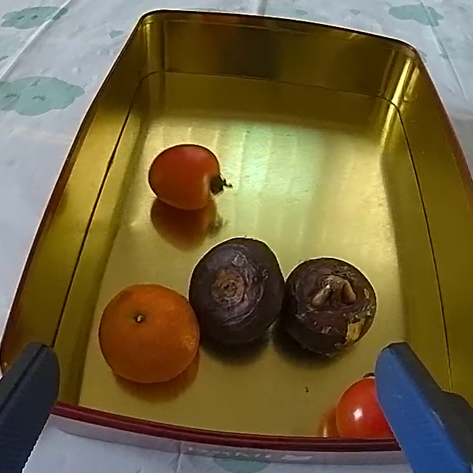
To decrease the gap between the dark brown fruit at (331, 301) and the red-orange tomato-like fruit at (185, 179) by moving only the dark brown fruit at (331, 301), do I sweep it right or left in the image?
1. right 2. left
2.
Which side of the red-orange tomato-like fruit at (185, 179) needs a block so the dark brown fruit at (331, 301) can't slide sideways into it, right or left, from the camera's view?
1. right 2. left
1.
